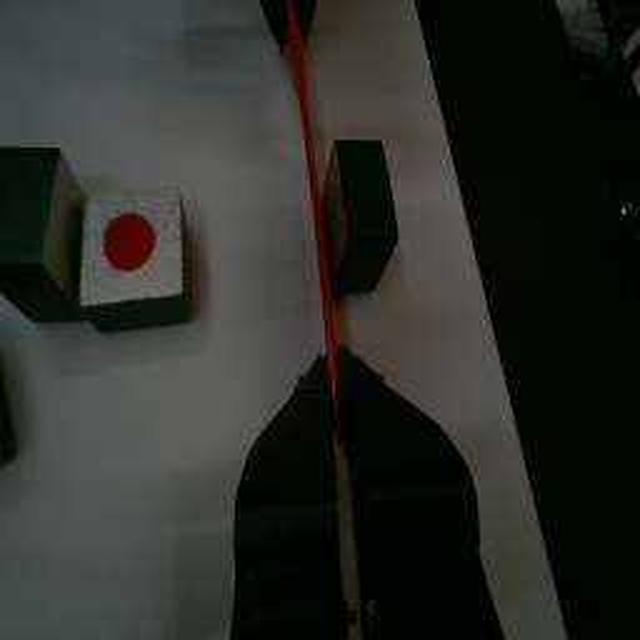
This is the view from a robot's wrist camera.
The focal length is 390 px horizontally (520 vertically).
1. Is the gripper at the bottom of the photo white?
No, the gripper is black.
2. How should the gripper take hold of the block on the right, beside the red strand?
By its sides, avoiding the strand
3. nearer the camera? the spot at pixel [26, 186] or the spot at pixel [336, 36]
the spot at pixel [26, 186]
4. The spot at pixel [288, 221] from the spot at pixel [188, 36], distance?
0.081 m
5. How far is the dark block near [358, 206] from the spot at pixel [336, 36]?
0.092 m
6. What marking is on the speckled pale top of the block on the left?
A solid red circle
